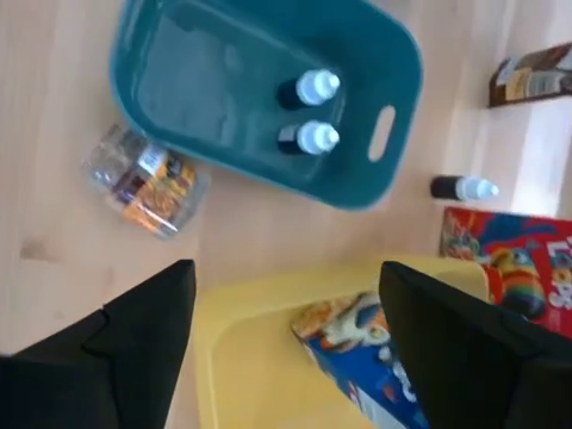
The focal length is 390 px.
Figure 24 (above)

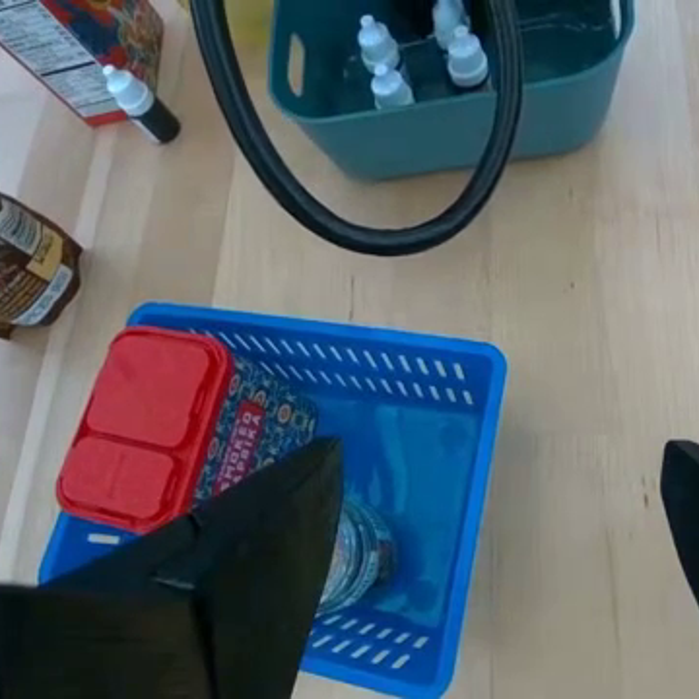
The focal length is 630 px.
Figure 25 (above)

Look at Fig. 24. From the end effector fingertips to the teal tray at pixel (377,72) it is seventeen centimetres.
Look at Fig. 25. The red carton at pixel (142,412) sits fourteen centimetres from the gripper's fingertips.
